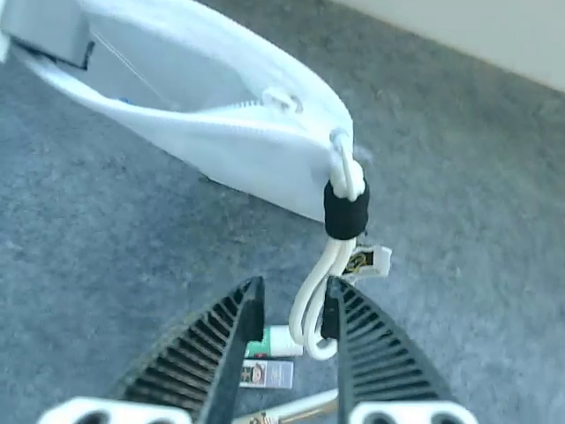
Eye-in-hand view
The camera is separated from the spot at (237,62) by 5.1 inches.
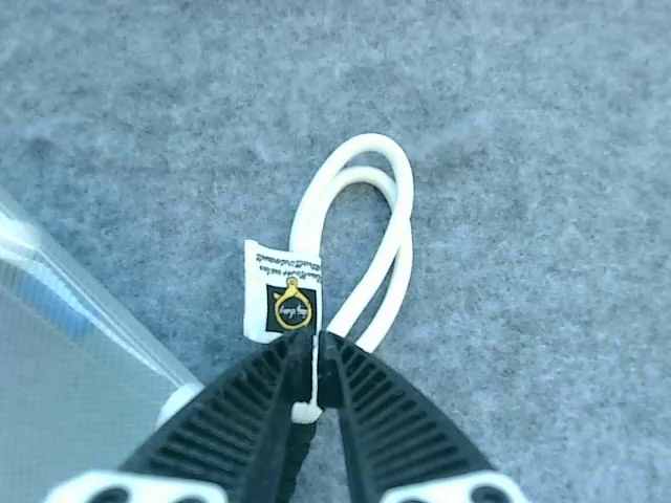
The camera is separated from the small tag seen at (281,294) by 5.4 inches.
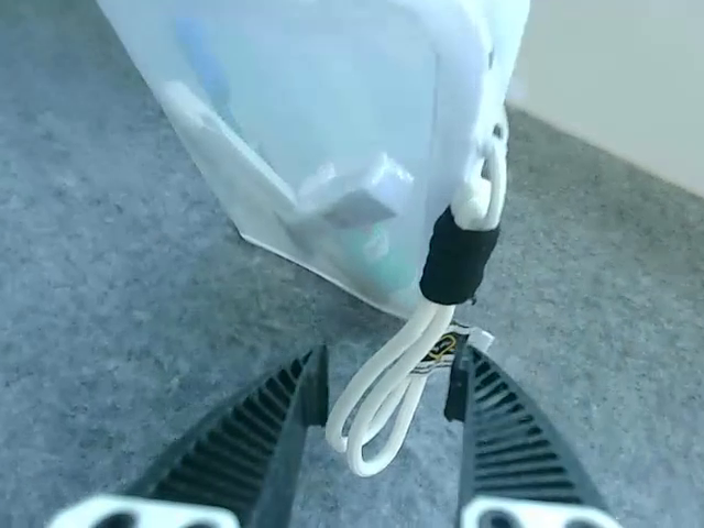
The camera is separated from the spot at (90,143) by 12.9 inches.
